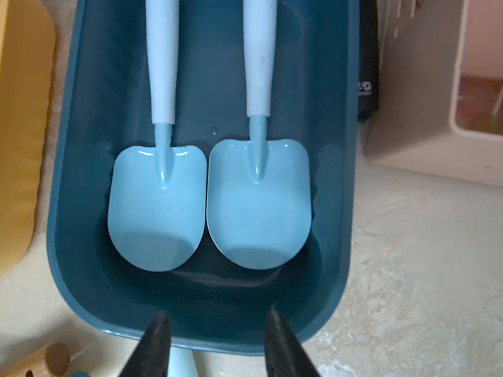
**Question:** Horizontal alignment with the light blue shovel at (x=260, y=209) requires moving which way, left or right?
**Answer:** right

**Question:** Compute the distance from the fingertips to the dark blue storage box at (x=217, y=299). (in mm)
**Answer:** 105 millimeters

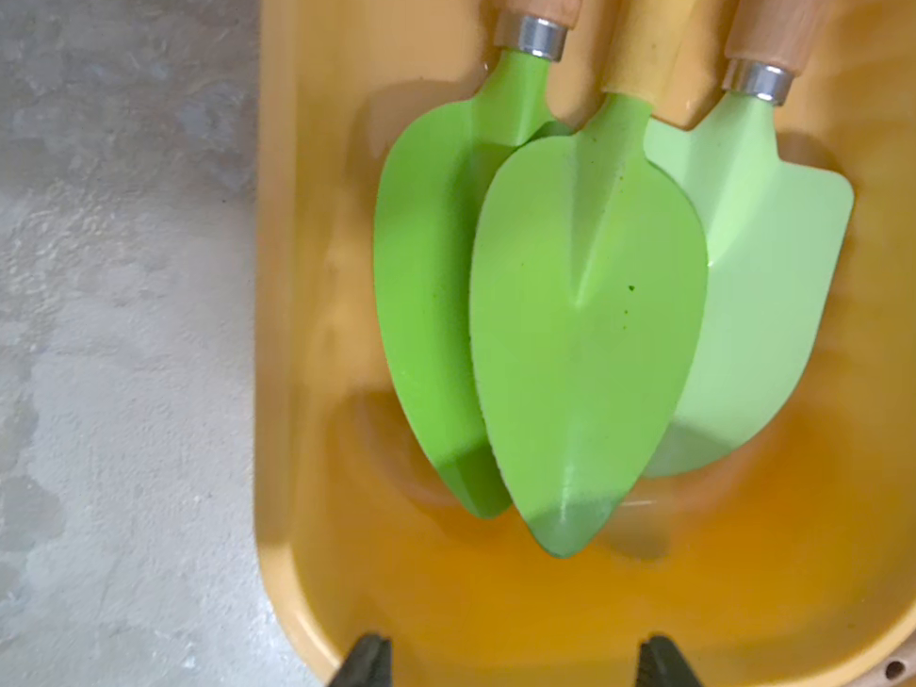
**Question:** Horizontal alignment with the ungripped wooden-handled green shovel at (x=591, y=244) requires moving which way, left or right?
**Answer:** right

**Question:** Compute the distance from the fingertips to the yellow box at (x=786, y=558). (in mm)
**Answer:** 102 millimeters

